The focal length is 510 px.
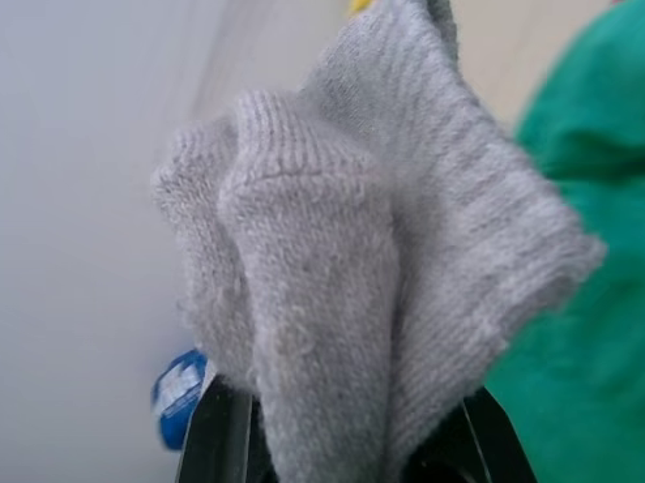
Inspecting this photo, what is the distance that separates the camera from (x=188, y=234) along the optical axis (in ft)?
0.220

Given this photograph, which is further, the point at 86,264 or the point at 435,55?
the point at 86,264

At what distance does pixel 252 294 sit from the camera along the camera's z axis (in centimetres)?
6.0

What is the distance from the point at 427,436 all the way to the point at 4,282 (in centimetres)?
90.8

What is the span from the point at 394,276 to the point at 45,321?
3.006ft

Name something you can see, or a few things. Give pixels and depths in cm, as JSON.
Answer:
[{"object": "socks", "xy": [362, 304], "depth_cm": 6.0}]

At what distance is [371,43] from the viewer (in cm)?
8.4

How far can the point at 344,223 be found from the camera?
0.061 meters

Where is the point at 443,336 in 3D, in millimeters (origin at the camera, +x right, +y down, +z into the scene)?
(14, 11, 60)

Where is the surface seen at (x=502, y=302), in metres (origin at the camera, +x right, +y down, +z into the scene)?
(0.020, 0.007, 0.058)

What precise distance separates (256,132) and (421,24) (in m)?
0.030

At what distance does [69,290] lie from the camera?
81.9 centimetres

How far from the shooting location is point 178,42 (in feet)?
2.262

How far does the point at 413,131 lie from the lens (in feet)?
0.244

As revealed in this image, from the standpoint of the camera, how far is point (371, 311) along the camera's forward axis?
0.198 feet

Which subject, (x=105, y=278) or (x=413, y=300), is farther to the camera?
(x=105, y=278)

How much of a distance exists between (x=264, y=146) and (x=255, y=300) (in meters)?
0.020
